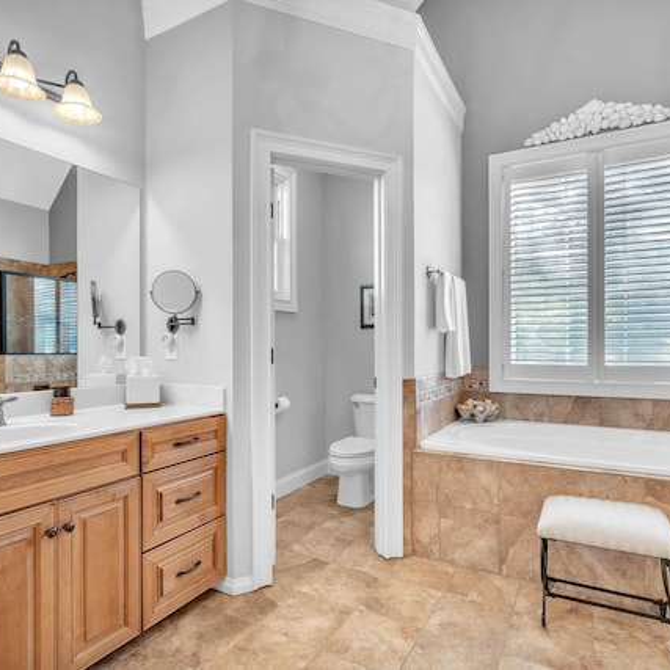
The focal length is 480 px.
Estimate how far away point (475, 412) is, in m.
3.158
